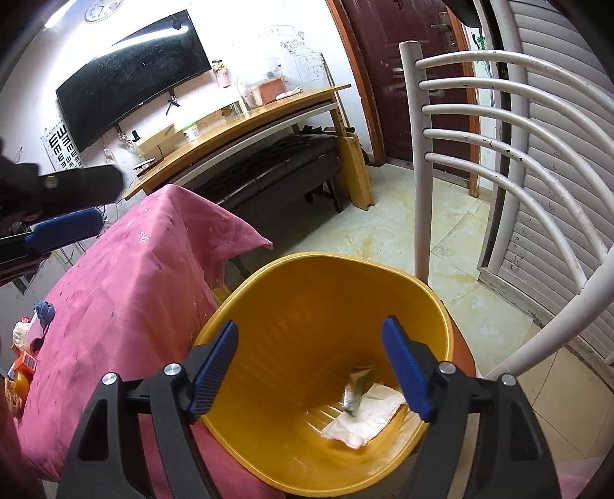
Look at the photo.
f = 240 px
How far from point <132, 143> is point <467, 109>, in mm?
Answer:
1607 millimeters.
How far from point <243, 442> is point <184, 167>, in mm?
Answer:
927 millimeters.
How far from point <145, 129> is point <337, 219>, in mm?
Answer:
1370 millimeters.
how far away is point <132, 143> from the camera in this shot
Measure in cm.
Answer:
100.9 centimeters.
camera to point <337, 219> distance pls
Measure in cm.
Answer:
140.7 centimeters.
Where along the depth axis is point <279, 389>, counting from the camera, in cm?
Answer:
32.2 centimeters.
